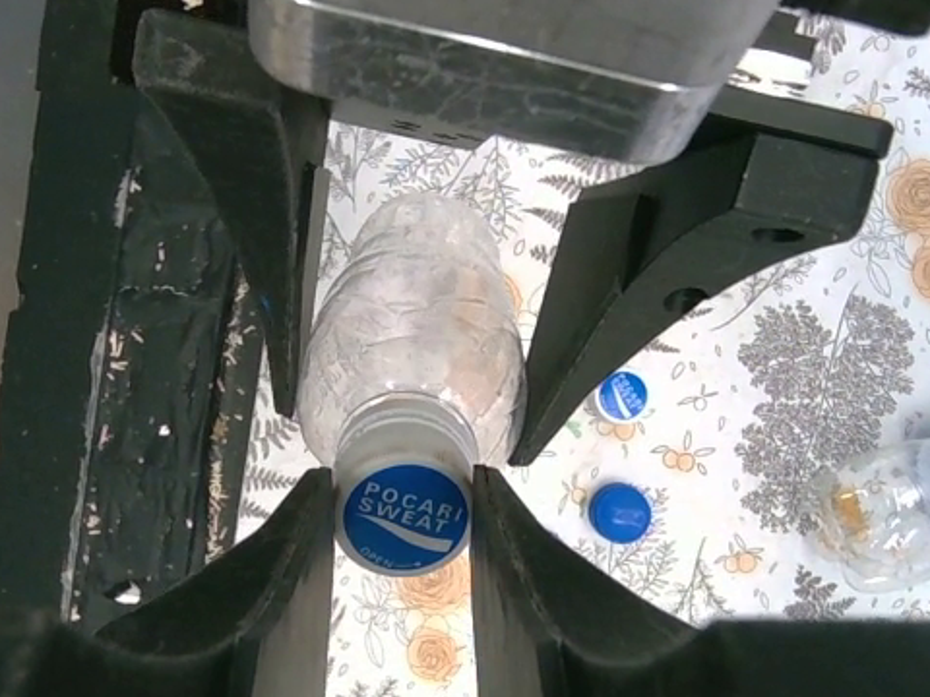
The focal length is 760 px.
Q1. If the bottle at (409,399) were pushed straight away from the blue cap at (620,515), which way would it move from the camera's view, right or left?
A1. Left

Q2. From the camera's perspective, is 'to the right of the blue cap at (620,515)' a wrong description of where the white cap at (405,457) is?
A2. Yes

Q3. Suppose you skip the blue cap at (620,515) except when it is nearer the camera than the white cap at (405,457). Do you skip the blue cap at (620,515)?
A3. Yes

